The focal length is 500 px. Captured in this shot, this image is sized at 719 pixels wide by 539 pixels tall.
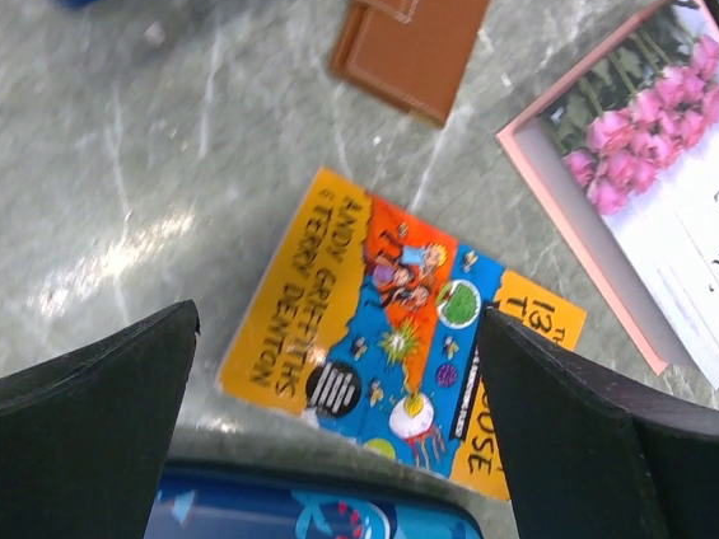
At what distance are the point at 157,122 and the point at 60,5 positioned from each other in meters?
0.07

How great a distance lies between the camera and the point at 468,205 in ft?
1.05

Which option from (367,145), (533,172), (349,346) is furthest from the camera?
(533,172)

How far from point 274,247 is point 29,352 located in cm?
13.5

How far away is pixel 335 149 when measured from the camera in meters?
0.29

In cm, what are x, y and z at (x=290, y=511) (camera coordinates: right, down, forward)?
(-3.5, 12.3, 25.3)

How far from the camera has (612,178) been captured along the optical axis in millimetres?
297

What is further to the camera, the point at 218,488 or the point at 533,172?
the point at 533,172

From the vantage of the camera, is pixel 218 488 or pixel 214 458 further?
pixel 214 458

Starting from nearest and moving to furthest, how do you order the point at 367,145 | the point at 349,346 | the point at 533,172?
the point at 349,346 → the point at 367,145 → the point at 533,172

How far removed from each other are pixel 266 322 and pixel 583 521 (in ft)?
0.66

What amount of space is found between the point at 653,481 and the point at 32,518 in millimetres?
88

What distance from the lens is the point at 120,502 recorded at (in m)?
0.10

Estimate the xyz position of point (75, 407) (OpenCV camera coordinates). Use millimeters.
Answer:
(-49, 24, 86)

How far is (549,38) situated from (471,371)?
9.03 inches

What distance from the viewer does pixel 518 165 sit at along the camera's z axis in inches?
12.83

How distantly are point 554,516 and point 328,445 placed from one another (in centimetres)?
22.0

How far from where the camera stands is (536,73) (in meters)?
0.33

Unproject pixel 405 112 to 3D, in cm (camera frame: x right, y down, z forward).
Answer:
(2.8, -9.6, 30.4)

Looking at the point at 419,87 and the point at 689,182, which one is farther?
the point at 689,182

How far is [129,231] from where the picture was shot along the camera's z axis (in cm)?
26.1

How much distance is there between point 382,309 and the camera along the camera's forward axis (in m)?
0.28

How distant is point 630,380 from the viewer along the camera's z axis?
9.1cm
